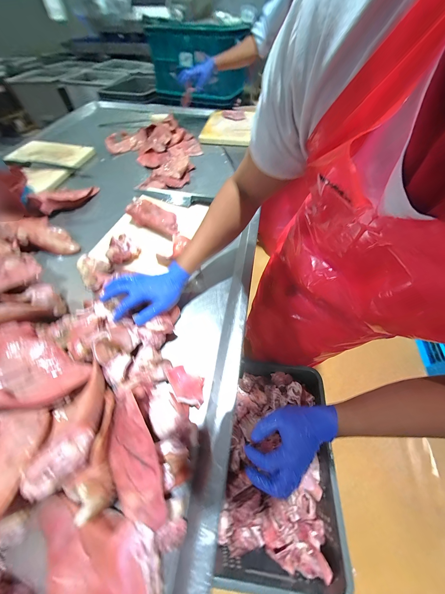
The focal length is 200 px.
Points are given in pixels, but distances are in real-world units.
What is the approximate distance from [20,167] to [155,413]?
3.445ft

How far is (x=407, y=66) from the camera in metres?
0.132

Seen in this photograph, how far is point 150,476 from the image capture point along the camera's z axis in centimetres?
25.5

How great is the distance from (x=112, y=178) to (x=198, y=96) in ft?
2.449

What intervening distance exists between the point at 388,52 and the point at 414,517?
59.00 inches

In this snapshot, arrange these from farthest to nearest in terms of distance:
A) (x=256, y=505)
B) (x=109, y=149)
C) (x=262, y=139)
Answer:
1. (x=109, y=149)
2. (x=256, y=505)
3. (x=262, y=139)

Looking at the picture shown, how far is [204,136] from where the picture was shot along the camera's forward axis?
966mm

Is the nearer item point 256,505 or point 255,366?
point 256,505

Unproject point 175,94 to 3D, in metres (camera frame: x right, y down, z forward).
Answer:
(-0.282, -1.219, 1.209)

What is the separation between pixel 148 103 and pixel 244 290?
4.778 feet

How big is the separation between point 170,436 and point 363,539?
112.8 centimetres

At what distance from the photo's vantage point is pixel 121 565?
0.763ft

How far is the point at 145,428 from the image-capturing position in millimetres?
268

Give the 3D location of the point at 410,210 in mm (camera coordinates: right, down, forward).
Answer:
(138, -64, 147)

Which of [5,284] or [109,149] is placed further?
[109,149]

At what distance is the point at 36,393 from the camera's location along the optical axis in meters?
0.327

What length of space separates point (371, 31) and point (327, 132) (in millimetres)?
59

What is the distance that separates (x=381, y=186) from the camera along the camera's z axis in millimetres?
177

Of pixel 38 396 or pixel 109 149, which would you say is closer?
pixel 38 396

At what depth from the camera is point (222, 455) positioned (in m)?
0.319

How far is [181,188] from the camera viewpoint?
0.769 metres

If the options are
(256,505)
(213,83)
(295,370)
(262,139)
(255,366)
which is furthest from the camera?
(213,83)

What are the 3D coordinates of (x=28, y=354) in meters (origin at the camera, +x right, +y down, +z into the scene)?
(-0.346, 0.102, 0.358)
